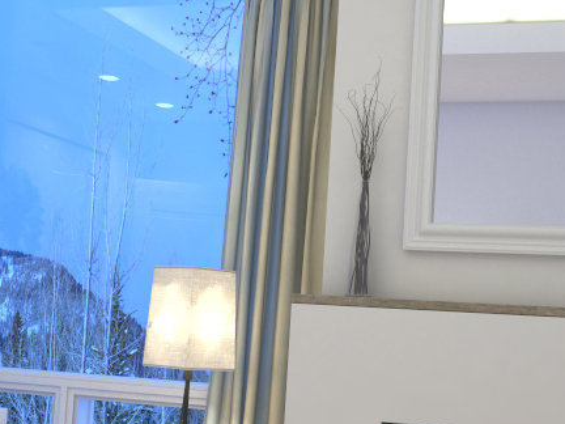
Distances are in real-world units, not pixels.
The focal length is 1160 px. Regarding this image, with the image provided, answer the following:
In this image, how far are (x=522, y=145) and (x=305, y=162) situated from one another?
0.83 m

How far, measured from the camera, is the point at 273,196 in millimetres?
3926

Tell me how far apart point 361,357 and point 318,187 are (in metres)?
0.75

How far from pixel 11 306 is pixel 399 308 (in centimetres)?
173

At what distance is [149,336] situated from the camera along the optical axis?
3.66 meters

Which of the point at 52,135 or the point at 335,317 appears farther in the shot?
the point at 52,135

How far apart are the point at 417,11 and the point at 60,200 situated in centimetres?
162

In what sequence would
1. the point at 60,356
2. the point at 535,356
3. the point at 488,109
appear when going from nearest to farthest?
1. the point at 535,356
2. the point at 488,109
3. the point at 60,356

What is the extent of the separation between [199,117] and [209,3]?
0.42 m

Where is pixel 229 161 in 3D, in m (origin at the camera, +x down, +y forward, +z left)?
(-0.18, 4.16, 0.19)

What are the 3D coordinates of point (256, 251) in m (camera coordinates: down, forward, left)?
(0.14, 3.95, 0.09)

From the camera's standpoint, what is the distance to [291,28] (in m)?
4.00

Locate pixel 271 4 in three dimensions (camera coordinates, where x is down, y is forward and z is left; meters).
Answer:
(-0.71, 4.01, 0.04)

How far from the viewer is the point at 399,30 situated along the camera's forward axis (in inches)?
139

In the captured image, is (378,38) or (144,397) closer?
(378,38)

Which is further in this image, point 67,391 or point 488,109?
point 67,391

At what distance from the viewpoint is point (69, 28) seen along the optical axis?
14.5 ft

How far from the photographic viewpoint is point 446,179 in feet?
11.2

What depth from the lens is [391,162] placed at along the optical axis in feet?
11.4

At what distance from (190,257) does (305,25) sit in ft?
3.01

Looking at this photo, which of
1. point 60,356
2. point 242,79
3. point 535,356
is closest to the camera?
point 535,356

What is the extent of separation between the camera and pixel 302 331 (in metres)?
3.40

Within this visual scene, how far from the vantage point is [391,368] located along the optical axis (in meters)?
3.30
